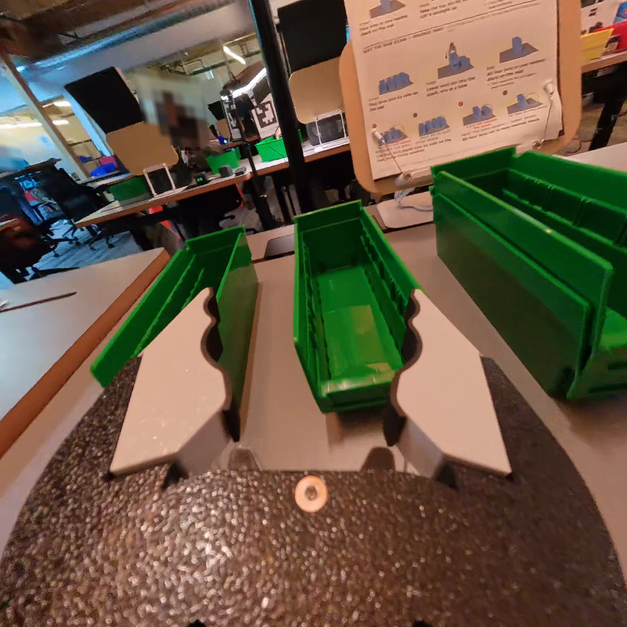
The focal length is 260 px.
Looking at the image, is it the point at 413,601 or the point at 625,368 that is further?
the point at 625,368

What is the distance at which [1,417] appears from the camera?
1.060 ft

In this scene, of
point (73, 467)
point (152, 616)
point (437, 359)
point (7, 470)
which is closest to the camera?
point (152, 616)

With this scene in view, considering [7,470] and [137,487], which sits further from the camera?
[7,470]

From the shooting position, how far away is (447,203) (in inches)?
12.73

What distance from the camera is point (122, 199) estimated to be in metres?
2.029

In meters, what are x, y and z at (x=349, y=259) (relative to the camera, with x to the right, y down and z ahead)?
(0.061, -0.091, 0.447)

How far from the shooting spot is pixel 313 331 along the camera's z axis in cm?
26.1

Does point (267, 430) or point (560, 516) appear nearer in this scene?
point (560, 516)

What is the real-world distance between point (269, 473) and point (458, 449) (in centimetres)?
4.4

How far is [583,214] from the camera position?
0.822 ft

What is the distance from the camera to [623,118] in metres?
2.957

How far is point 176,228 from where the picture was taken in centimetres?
267.7

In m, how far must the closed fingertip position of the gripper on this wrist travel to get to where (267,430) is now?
0.168

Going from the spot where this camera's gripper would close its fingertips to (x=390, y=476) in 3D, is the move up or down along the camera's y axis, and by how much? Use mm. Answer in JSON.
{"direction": "down", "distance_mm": 47}

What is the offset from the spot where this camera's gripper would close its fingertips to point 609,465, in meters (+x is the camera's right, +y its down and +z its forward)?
(0.198, 0.116, 0.023)

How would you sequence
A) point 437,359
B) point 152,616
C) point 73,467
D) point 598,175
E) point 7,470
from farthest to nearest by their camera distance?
point 7,470
point 598,175
point 437,359
point 73,467
point 152,616

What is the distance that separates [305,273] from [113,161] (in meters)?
6.178

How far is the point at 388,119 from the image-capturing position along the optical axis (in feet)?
1.375

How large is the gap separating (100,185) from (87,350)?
13.555 feet

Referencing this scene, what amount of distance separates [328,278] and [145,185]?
2.112 metres

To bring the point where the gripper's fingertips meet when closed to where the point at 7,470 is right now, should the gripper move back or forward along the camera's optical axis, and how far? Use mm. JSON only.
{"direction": "forward", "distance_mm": 135}

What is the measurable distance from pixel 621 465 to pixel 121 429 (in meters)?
0.284

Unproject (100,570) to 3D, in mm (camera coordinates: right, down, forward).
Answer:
(-33, 40, 41)

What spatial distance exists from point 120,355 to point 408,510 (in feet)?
0.948

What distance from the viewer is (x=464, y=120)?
40.8 centimetres

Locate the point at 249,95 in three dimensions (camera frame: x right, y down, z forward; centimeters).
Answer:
(-31.5, -107.4, 129.8)
